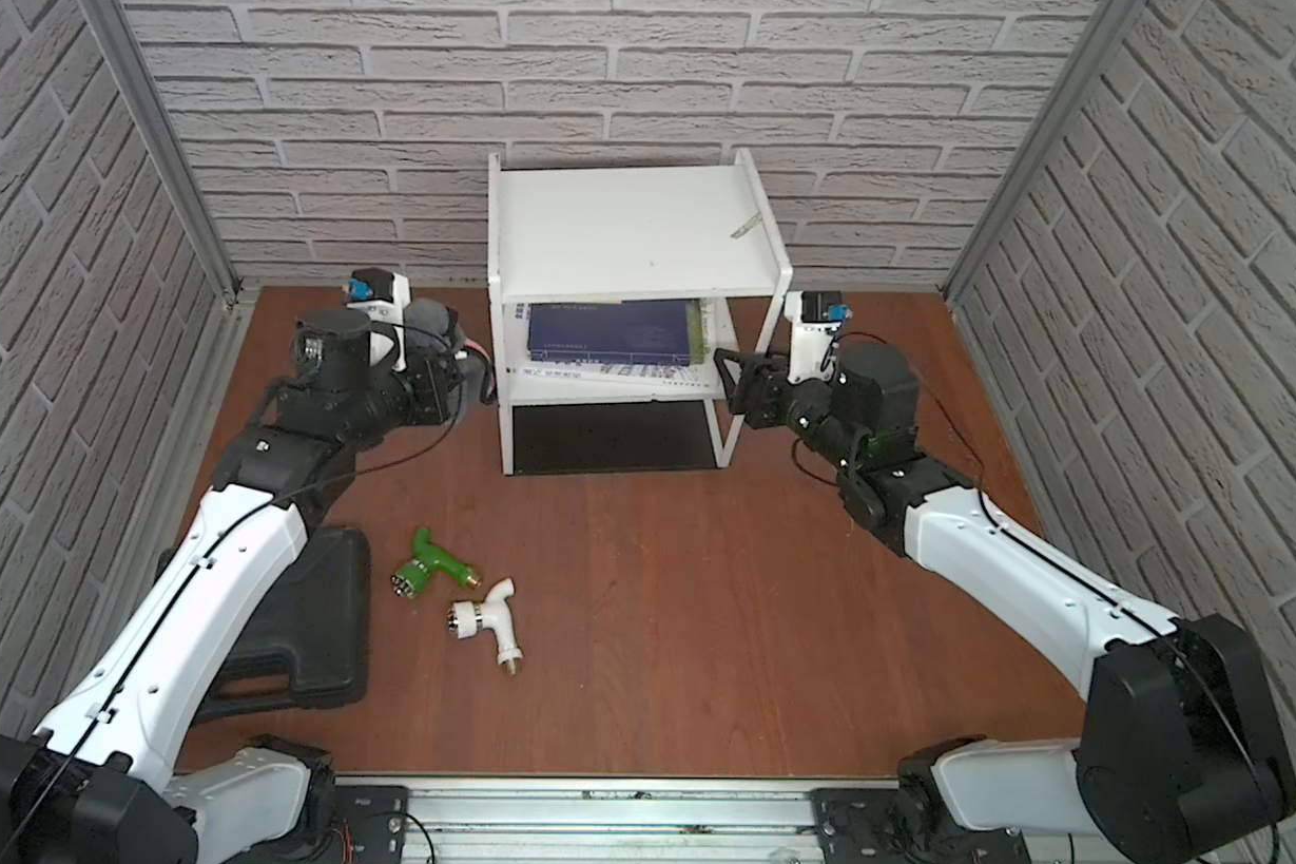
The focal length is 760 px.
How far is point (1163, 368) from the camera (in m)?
0.840
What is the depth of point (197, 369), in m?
1.171
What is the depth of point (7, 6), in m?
0.762
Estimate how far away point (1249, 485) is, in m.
0.737
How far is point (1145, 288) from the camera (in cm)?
86.9
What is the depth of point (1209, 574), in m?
0.782
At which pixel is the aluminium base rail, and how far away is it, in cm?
(573, 837), 76.1 cm
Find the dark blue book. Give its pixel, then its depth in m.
(619, 333), 0.896 m
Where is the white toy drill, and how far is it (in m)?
(495, 613), 0.871 m
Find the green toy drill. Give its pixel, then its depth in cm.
(428, 557), 92.3 cm
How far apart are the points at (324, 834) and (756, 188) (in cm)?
75.3
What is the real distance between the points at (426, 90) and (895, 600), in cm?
86.6
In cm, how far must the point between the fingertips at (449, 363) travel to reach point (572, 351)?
15.8
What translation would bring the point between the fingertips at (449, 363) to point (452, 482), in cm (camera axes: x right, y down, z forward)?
-2.5, 15.7, 21.6
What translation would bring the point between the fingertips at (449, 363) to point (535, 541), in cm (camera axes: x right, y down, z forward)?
8.3, 22.3, 17.1
